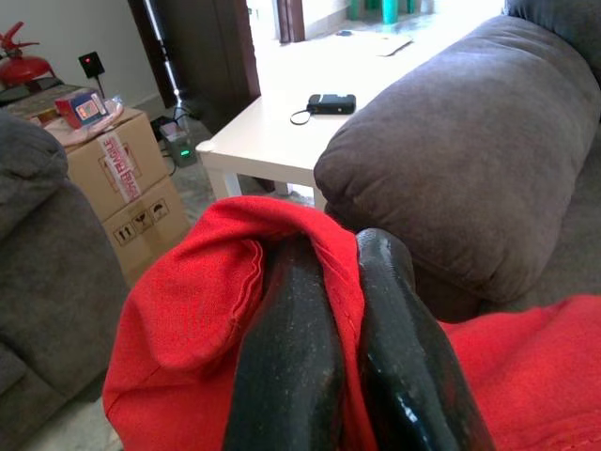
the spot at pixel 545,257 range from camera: 40.1cm
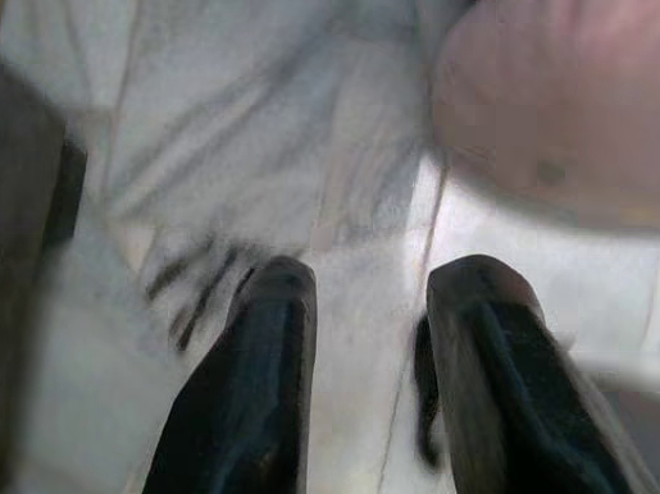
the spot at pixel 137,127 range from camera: 69.0cm
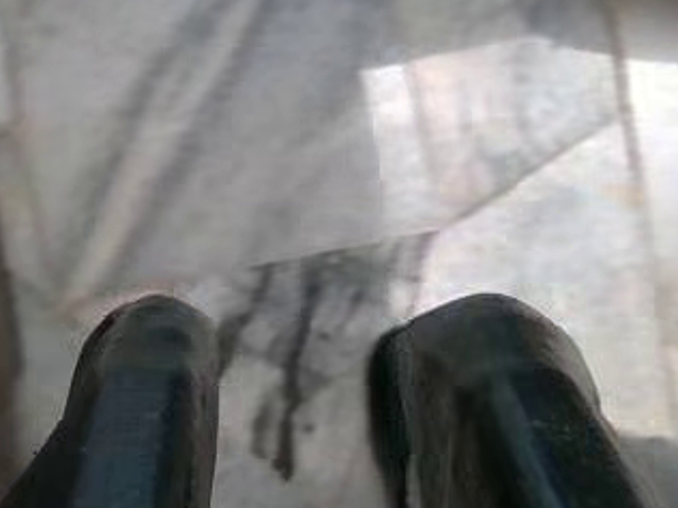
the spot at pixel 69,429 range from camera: 6.9cm
